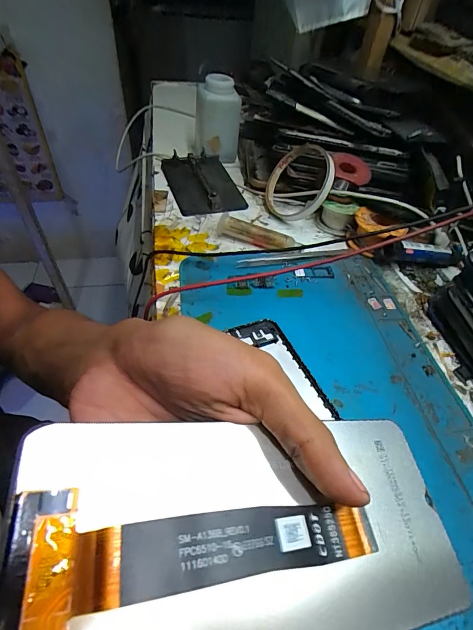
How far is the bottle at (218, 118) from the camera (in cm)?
45.6
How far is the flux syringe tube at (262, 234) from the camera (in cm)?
35.7
